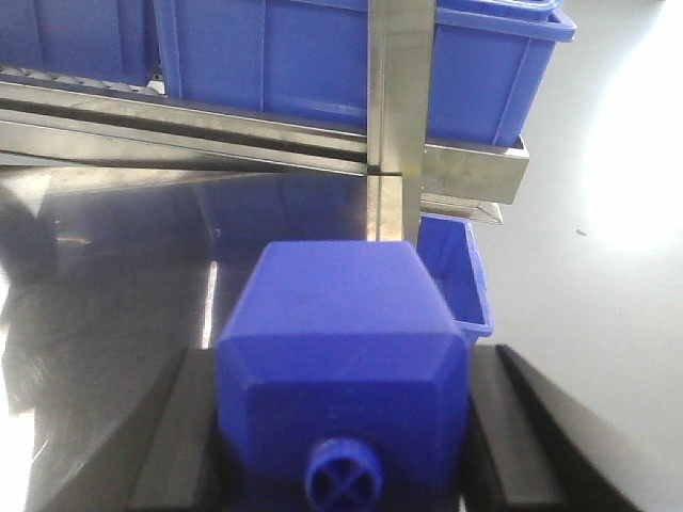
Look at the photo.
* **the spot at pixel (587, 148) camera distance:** 245.8cm.
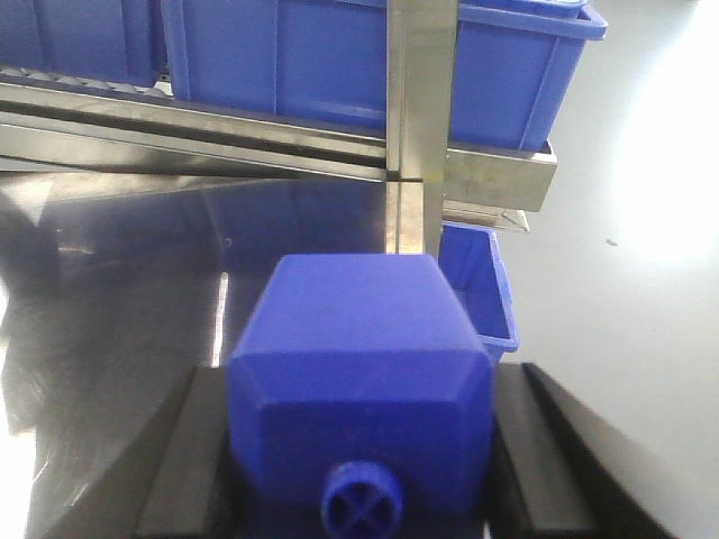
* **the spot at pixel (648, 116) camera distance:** 276.5cm.
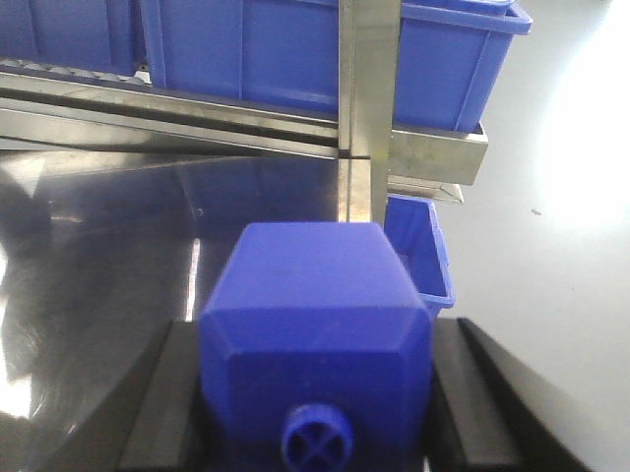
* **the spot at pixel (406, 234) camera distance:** 134.3cm.
